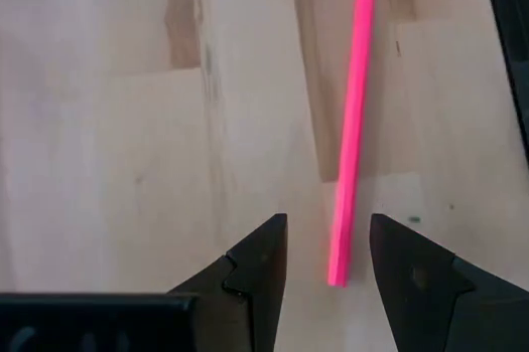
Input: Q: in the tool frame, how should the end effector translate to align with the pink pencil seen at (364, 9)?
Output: 0.017m to the right, 0.075m up.
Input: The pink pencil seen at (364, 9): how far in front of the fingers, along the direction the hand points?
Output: 0.069m.
